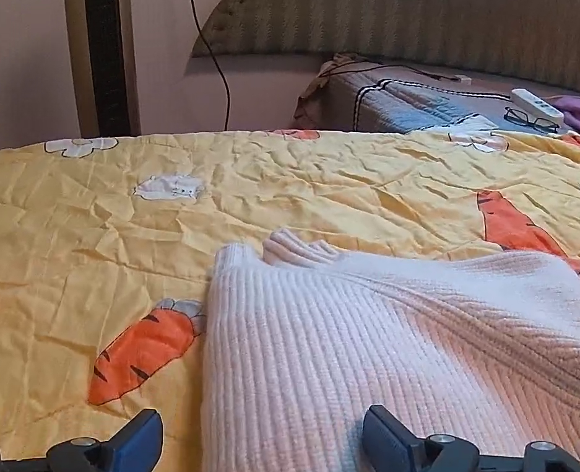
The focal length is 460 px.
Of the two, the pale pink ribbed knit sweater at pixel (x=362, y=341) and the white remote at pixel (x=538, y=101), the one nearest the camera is the pale pink ribbed knit sweater.
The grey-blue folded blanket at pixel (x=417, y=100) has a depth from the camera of 36.6 in.
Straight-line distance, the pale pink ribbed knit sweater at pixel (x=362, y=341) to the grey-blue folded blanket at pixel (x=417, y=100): 33.4 in.
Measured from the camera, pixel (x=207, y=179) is 18.8 in away.
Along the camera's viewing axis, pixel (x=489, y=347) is 7.7 in out.
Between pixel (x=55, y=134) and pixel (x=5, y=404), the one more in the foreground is pixel (x=5, y=404).
